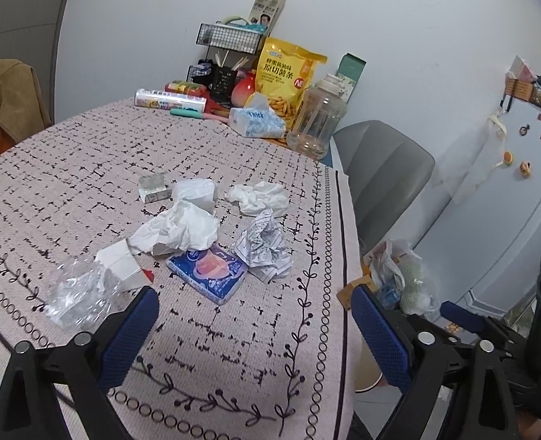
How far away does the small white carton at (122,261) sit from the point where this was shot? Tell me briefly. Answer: Around 196 mm.
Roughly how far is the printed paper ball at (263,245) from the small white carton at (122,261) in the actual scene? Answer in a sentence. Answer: My estimate is 144 mm.
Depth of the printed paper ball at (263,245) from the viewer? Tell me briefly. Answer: Around 260 mm.
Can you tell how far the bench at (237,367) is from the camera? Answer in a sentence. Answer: The depth is 190 mm.
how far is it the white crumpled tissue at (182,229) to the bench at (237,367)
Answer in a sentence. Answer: They're about 137 mm apart.
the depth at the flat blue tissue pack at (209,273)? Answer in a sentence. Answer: The camera is 232 mm from the flat blue tissue pack at (209,273).
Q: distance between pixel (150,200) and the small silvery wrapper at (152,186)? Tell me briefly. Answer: About 22 mm, straight-line.
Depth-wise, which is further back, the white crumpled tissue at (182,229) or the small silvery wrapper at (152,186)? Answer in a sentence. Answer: I think the small silvery wrapper.
